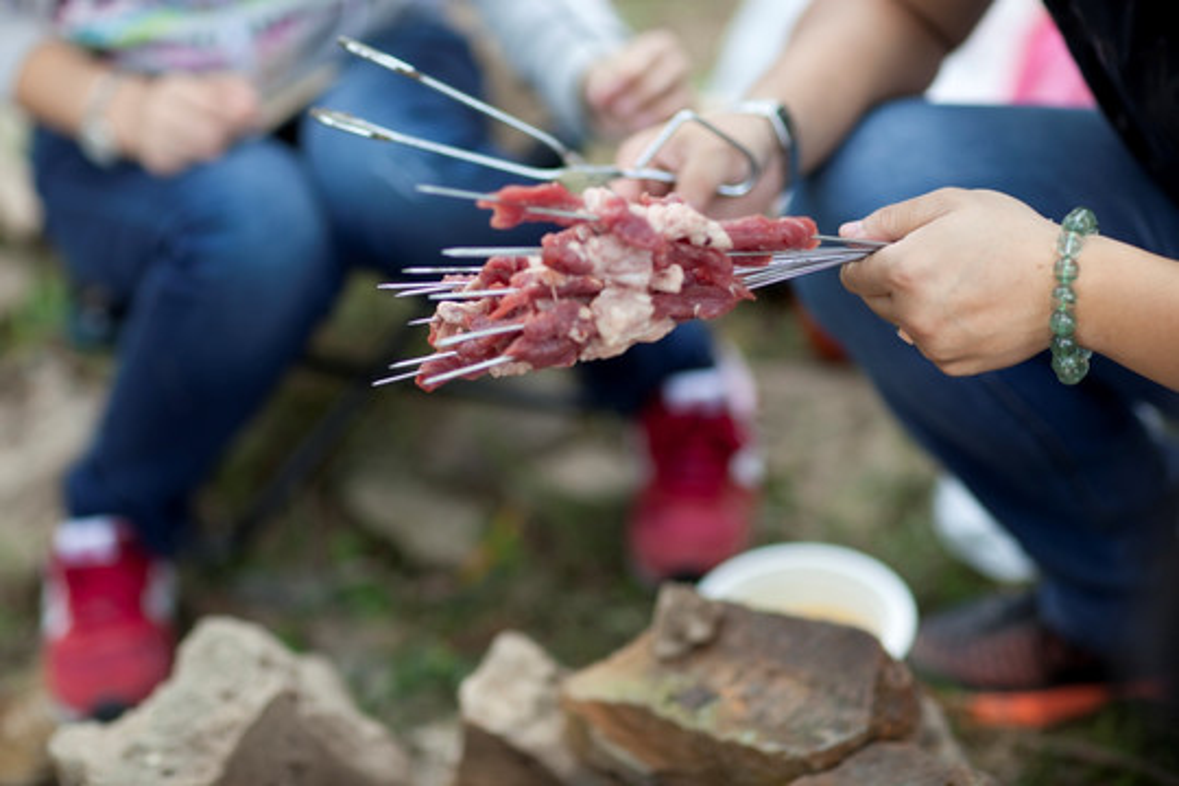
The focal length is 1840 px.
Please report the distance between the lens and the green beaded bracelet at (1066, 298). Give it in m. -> approximately 0.886 meters
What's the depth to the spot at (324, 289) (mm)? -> approximately 1269 millimeters
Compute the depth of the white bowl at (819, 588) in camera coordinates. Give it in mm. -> approximately 1199 millimeters
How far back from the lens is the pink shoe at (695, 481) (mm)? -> approximately 1350 millimeters
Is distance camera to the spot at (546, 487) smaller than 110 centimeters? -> no
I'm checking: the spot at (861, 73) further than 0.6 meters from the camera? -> yes
